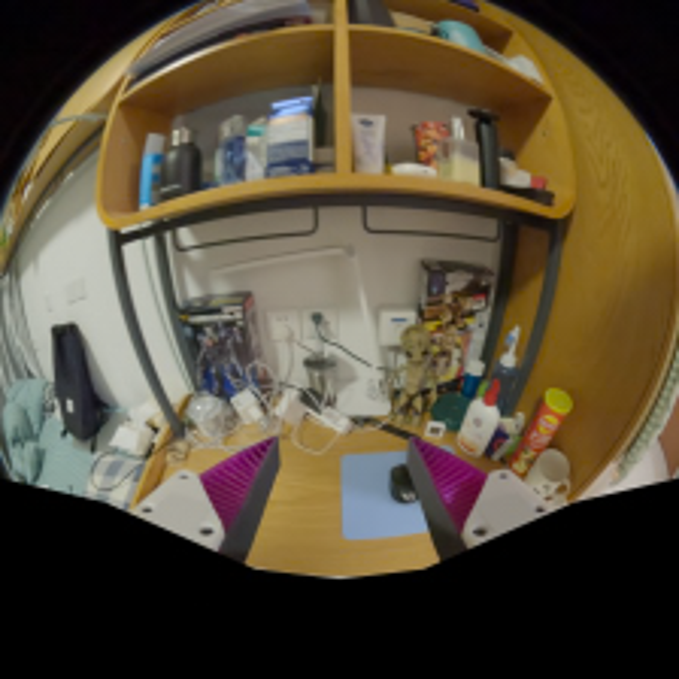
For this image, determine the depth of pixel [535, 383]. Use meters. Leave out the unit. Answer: 0.509
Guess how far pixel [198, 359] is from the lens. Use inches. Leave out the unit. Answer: 25.0
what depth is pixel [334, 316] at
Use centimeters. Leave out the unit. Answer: 67.8
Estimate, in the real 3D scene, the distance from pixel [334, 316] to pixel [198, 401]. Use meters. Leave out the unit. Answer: 0.411
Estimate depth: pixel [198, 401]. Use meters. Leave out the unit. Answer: 0.579
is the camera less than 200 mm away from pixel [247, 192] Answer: no
